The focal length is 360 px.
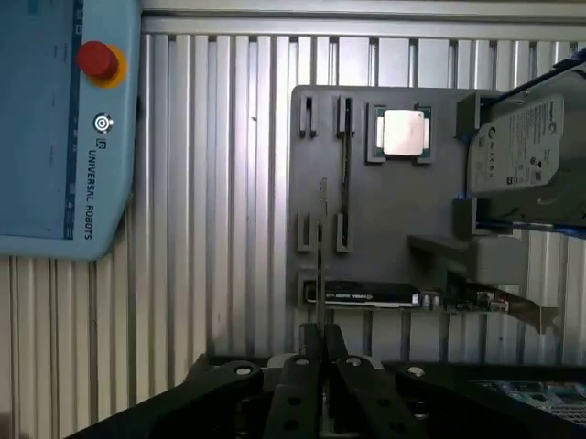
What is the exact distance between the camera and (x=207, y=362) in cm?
35.5

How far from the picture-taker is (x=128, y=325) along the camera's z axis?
363 mm

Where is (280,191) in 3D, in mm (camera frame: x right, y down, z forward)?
(-12, -32, 360)

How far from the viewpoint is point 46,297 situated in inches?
14.29

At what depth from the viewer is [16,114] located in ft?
1.054

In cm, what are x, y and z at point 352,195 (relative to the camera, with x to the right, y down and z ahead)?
(5.9, -2.8, 35.3)

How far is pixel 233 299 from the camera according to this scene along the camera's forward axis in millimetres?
364

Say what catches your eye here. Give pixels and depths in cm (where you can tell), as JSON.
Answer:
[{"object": "blue teach pendant", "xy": [55, 128], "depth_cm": 31.9}, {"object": "silver hard drive", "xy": [522, 147], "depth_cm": 26.6}, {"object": "grey fixture plate", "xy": [385, 230], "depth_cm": 35.4}, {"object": "CPU", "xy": [403, 133], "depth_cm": 33.7}, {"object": "ram", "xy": [320, 261]}]

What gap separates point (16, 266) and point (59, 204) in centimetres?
10.3

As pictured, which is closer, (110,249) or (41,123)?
(41,123)

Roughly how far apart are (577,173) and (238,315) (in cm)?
29.9

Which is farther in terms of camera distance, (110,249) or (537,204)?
(110,249)

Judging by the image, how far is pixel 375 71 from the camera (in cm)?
35.8

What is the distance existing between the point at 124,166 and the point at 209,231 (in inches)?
3.87

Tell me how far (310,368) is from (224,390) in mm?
27

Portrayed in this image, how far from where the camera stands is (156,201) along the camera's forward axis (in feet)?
1.178

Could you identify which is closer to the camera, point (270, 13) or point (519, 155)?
point (519, 155)

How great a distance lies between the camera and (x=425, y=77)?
0.356 metres
